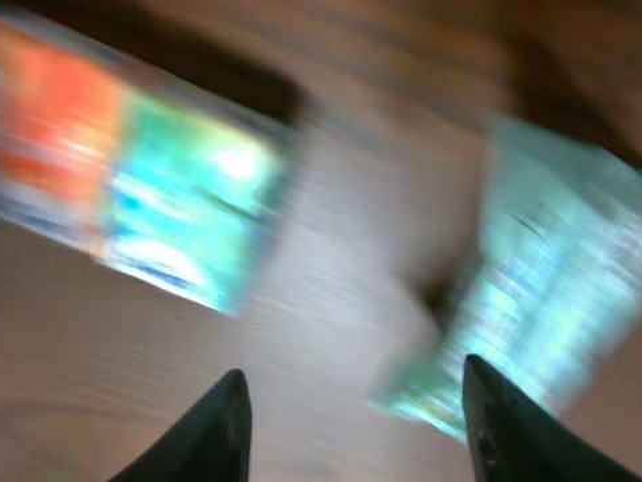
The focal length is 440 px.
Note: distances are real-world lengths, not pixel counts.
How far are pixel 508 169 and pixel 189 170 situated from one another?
0.108 meters

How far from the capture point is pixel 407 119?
0.150m

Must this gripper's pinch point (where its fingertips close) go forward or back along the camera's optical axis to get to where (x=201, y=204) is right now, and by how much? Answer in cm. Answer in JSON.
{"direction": "forward", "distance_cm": 5.3}

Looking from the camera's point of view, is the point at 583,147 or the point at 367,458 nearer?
the point at 583,147

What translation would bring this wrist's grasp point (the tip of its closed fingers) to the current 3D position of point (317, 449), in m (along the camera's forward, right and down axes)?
(0.138, -0.006, 0.077)

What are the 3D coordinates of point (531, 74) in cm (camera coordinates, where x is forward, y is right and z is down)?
(13.7, 6.8, -5.4)

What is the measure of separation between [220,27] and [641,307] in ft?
0.622

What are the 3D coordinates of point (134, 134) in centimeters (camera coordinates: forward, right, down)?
(14.1, -5.9, -3.4)

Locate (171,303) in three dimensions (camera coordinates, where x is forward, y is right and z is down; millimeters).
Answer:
(206, -69, 29)

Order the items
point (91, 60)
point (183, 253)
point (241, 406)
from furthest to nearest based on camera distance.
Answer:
1. point (183, 253)
2. point (91, 60)
3. point (241, 406)

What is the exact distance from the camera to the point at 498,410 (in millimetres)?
70

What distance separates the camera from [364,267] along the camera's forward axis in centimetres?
17.8

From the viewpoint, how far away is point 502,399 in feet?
0.237

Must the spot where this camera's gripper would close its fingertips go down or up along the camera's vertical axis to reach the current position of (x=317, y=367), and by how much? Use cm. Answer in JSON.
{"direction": "down", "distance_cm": 2.6}

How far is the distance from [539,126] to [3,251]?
23.7cm

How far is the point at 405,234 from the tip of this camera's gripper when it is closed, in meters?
0.088

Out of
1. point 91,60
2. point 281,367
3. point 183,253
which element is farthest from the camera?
point 281,367

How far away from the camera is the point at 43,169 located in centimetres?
15.1

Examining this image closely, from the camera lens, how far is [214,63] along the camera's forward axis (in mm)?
154

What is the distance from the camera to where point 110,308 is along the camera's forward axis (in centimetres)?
21.4

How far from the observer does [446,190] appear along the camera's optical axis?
0.520 ft

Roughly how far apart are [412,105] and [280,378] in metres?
0.142

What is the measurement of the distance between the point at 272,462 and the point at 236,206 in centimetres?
16.6

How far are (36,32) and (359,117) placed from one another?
0.344ft

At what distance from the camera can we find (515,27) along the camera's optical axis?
132mm

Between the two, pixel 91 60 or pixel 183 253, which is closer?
pixel 91 60
